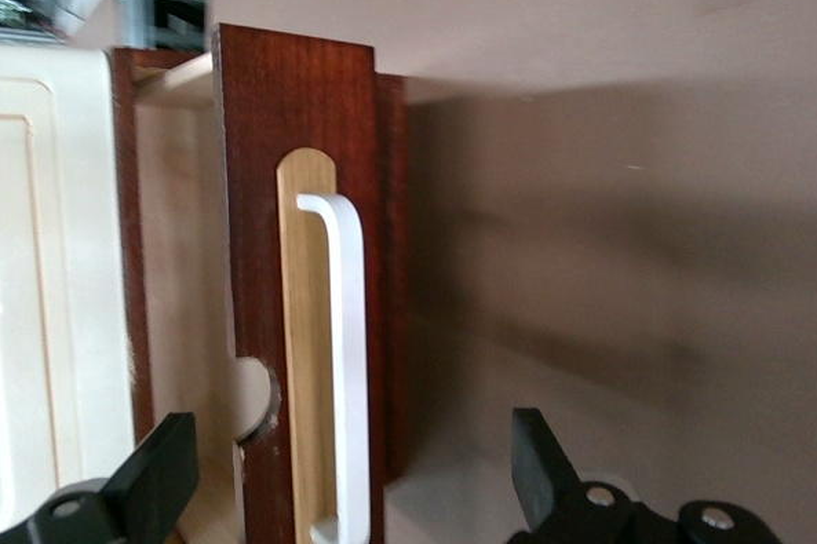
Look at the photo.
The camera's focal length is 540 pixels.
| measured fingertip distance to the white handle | 6.5 cm |
